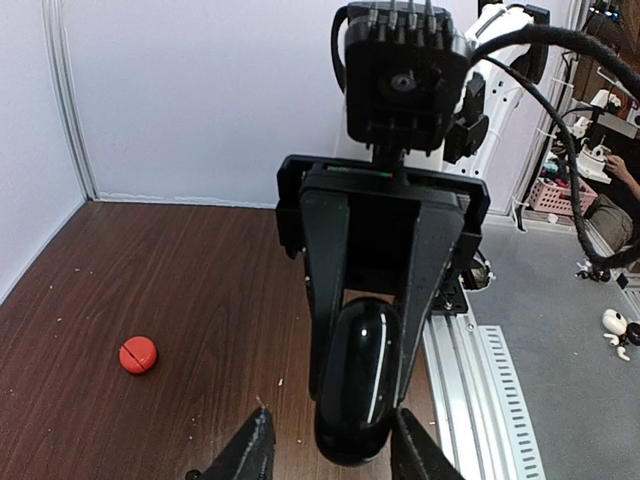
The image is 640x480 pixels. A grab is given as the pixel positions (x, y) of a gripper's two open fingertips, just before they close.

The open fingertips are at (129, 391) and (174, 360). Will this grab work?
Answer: No

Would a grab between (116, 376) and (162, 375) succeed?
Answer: No

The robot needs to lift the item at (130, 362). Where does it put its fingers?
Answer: [[118, 372], [162, 344]]

